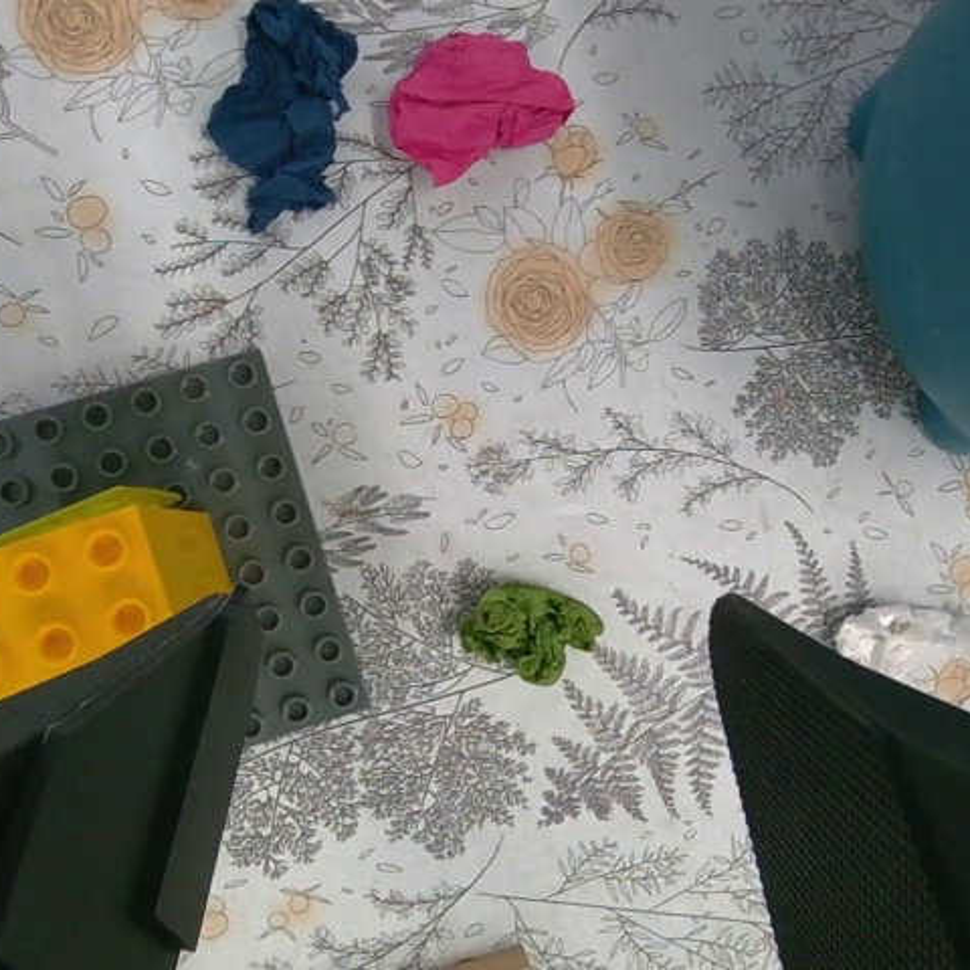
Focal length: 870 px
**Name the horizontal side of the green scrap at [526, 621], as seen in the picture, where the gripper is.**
left

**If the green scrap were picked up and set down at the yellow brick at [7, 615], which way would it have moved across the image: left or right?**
left

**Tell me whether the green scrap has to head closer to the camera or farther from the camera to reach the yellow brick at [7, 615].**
closer

